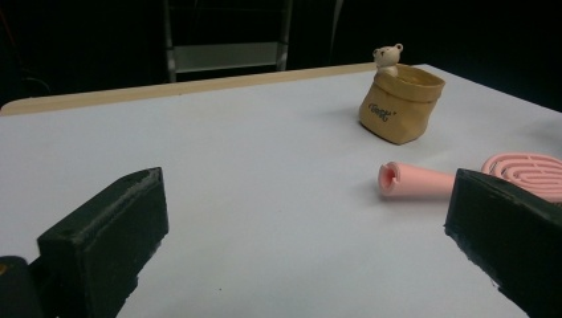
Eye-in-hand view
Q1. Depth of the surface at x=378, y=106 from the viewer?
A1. Approximately 34.9 centimeters.

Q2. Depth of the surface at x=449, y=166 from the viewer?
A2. Approximately 33.2 centimeters.

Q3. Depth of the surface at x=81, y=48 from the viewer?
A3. Approximately 119.7 centimeters.

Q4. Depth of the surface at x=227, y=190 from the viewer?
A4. Approximately 25.5 centimeters.

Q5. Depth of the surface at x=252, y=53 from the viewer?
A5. Approximately 191.8 centimeters.

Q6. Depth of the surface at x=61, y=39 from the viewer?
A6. Approximately 115.3 centimeters.

